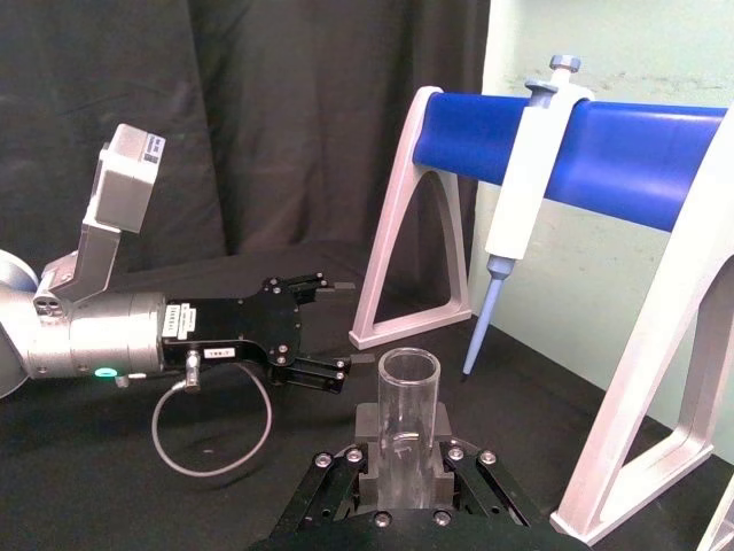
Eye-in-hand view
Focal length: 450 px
- Distance of point (x=241, y=117) from the lens in millimetres? Digits only.
= 694
- Say how far point (x=317, y=30) is from point (x=241, y=117). Use millimetres. Digits only.
= 178
- Checking: how far is point (x=470, y=323) from point (x=672, y=219) in millimetres? Digits only.
= 348
- If I'm looking through this camera, how far away is point (x=672, y=219) in millimetres? Digits only.
= 254
- Is it the case that point (x=470, y=323) is closer to the camera than point (x=709, y=297)?
= no
- Camera distance of point (x=400, y=172) in millimetres? Digits only.
= 461
- What's the depth of point (x=338, y=75) in this frame in millimetres? Digits only.
= 734
